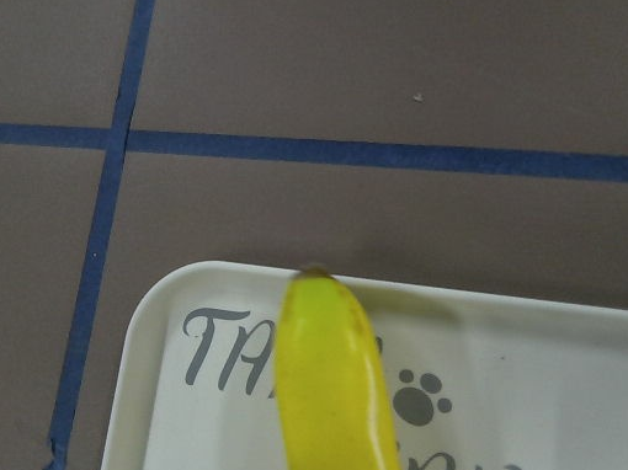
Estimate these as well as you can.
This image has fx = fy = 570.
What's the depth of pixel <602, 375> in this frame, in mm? roughly 192 mm
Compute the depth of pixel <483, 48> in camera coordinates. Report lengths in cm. roughly 22.6 cm
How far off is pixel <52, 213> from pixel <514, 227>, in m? roughly 0.193 m
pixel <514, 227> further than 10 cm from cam yes
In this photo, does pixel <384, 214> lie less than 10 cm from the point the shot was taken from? no
